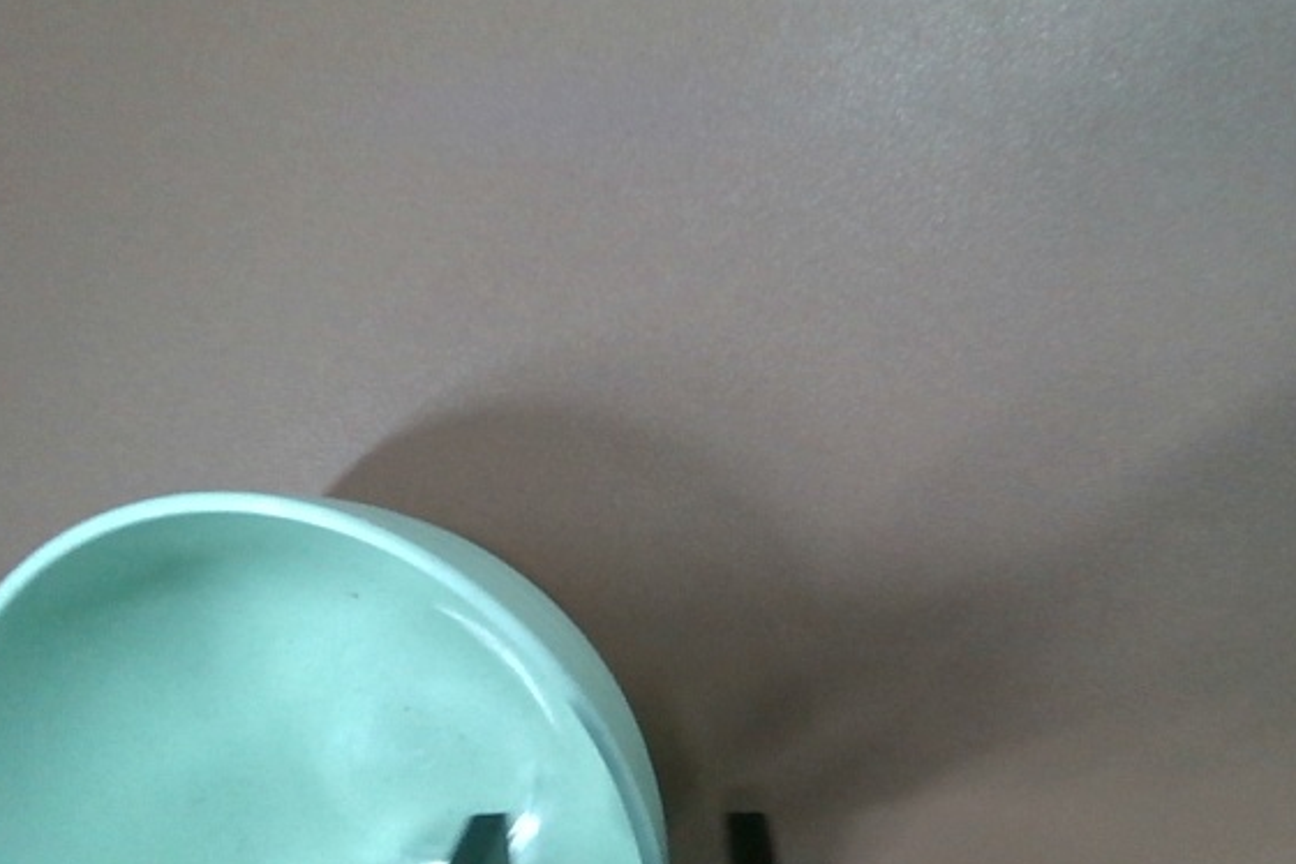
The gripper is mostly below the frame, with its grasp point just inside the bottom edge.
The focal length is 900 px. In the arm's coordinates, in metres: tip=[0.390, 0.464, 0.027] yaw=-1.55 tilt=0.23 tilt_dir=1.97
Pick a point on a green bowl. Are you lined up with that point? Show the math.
Green bowl: pixel (234, 712)
Going straight down, the gripper lands at: (638, 815)
Offset right in the picture ≈ -0.082 m
Offset up in the picture ≈ 0.021 m
Picture right, in the arm's axes = (cos(yaw), sin(yaw)) = (cos(-1.55), sin(-1.55)) = (0.021, -1.000)
Picture up, in the arm's axes = (-sin(yaw), cos(yaw)) = (1.000, 0.021)
Move = offset right × picture right + offset up × picture up = -0.082 × (0.021, -1.000) + 0.021 × (1.000, 0.021) = (0.019, 0.082) m
New position = tip + move = (0.390, 0.464) + (0.019, 0.082) = (0.409, 0.546) m
Length of the move = √(0.019² + 0.082²) = 0.084 m
Lined up (within 0.02 m)? 0.084 ≥ 0.02, so no
